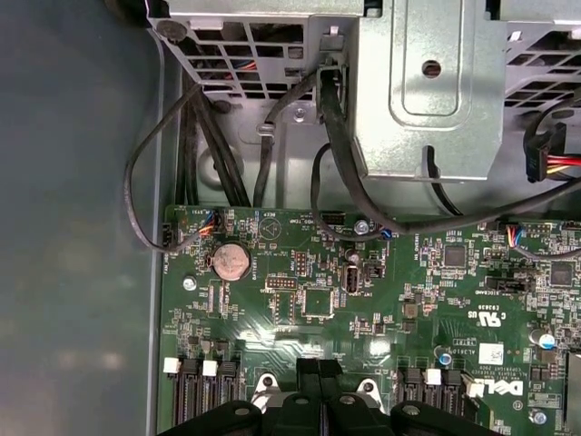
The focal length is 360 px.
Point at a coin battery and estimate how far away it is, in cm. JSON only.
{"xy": [230, 262], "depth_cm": 19.5}
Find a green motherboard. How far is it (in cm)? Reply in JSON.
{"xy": [363, 309], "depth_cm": 19.9}
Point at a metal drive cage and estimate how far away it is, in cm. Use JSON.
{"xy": [428, 91], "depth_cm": 11.6}
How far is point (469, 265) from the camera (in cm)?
19.6
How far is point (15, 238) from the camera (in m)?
0.102
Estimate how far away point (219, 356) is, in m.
0.201
